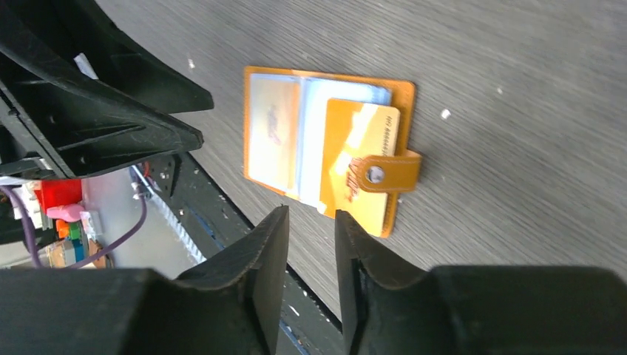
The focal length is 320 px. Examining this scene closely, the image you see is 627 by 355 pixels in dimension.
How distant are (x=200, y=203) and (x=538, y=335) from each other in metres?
0.398

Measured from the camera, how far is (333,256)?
0.864 feet

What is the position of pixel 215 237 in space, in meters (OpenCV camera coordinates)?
(-0.119, 0.071, 0.382)

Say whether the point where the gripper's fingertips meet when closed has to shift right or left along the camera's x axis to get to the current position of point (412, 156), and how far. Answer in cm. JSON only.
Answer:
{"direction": "right", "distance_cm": 6.2}

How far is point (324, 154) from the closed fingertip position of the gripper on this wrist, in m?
0.089

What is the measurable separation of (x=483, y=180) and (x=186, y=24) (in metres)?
0.323

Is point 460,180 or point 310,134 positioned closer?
point 460,180

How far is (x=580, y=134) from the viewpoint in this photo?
144mm

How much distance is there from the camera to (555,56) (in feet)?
0.472

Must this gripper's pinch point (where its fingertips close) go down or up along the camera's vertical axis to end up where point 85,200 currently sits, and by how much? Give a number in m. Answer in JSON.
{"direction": "down", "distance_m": 0.036}

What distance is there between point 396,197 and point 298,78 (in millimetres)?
113

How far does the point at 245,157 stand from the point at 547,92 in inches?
9.34

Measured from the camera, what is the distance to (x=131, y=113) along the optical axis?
192 mm

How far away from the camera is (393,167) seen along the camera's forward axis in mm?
183

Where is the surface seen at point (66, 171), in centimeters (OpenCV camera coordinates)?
(-15.5, -0.4, 19.7)

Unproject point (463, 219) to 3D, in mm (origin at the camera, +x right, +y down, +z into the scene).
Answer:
(87, 24, 186)

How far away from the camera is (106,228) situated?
692 mm

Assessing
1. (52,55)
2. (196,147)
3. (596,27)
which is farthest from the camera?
(196,147)

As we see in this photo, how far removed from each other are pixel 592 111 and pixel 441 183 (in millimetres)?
77

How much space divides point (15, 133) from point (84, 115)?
3.7 cm

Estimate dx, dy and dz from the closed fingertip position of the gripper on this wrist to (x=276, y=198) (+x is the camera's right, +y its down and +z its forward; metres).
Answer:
(-0.032, 0.001, 0.145)

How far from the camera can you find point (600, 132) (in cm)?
13.9

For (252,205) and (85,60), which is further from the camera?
(252,205)

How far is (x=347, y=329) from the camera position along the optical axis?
0.090 metres

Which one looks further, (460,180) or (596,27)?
(460,180)

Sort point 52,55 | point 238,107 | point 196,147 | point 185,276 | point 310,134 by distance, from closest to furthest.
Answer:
1. point 185,276
2. point 52,55
3. point 196,147
4. point 310,134
5. point 238,107

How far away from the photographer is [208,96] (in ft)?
0.804
